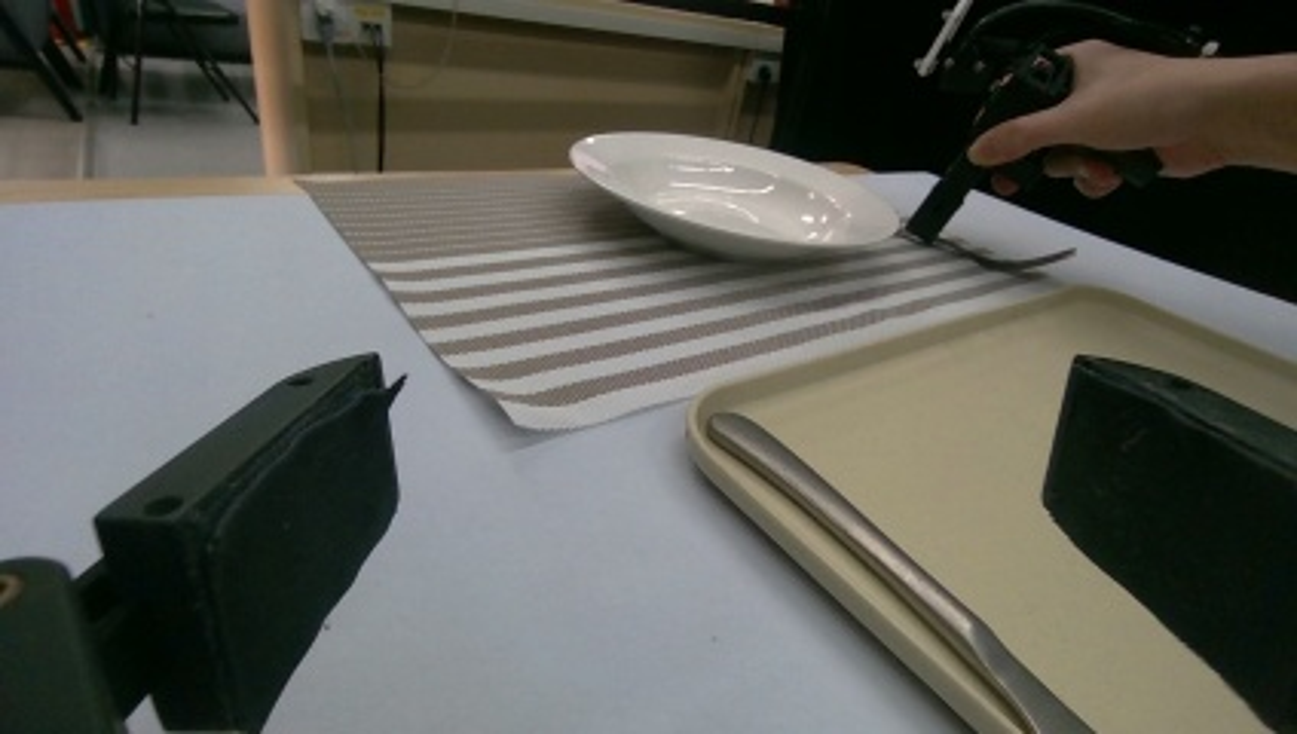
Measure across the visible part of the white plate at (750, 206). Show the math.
Physical span ~ 19.2 cm
Edge pixels: (574, 160), (886, 238)
Span in pixels = sqrt((886 - 574)**2 + (238 - 160)**2) = 322 px
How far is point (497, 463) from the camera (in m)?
0.213
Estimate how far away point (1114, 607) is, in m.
0.203
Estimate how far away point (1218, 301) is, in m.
0.504
